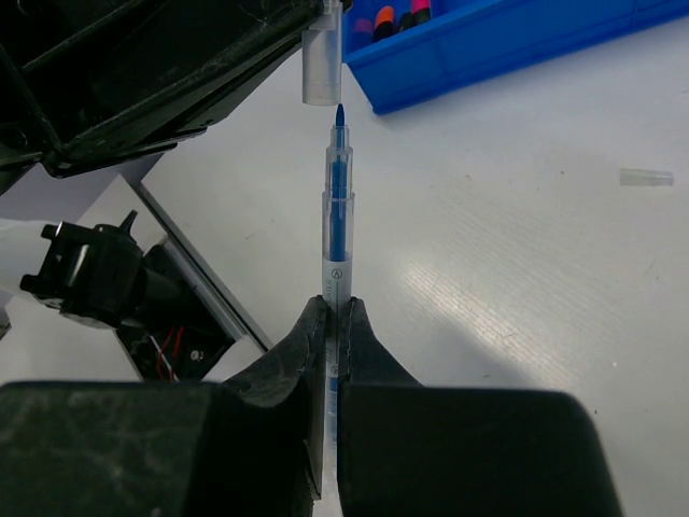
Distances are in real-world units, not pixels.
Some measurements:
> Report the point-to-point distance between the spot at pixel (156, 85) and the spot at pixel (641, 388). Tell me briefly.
That's roughly 31.2 cm.
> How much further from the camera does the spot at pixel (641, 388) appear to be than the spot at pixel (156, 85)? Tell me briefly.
Roughly 15.6 cm farther from the camera.
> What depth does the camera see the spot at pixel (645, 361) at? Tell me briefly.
Roughly 27.3 cm.
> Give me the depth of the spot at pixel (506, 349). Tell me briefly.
Depth: 31.3 cm.
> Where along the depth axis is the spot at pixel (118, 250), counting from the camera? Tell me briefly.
Close to 37.8 cm.
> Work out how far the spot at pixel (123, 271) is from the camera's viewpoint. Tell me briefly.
The depth is 38.1 cm.
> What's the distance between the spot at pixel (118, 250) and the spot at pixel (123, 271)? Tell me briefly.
Roughly 2.0 cm.
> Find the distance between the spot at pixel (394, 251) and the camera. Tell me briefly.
Somewhere near 39.0 cm.
